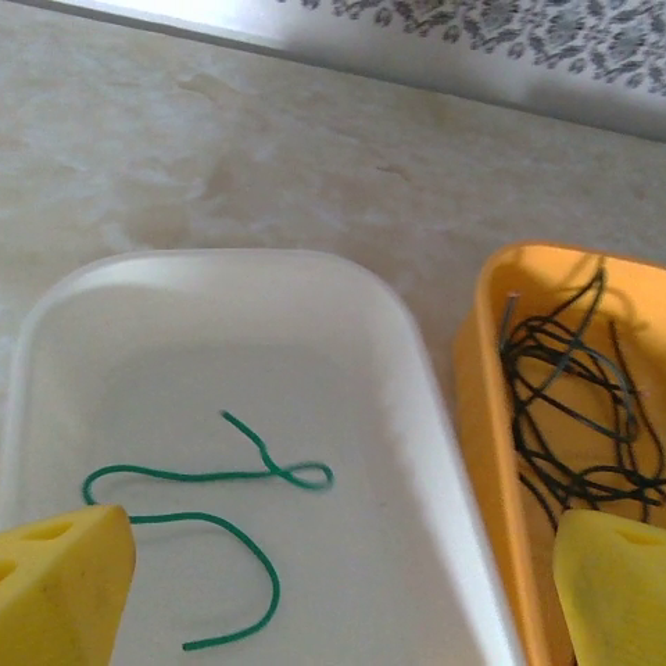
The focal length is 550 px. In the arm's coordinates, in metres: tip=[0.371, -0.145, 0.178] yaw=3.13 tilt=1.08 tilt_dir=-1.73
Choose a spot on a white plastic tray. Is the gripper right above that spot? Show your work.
White plastic tray: pixel (156, 340)
Where the gripper would land: (235, 634)
Error right in the picture: about -0.056 m
Error up in the picture: about 0.128 m
Picture right, in the arm's axes = (cos(yaw), sin(yaw)) = (cos(3.13), sin(3.13)) = (-1.000, 0.012)
Picture up, in the arm's axes = (-sin(yaw), cos(yaw)) = (-0.012, -1.000)
Move = error right * picture right + error up * picture up = -0.056 * (-1.000, 0.012) + 0.128 * (-0.012, -1.000) = (0.054, -0.129) m
New position = tip + move = (0.371, -0.145) + (0.054, -0.129) = (0.425, -0.274) m
Distance to move = sqrt(0.054^2 + (-0.129)^2) = 0.140 m
Lined up (within 0.02 m)? 0.140 >= 0.02, so no
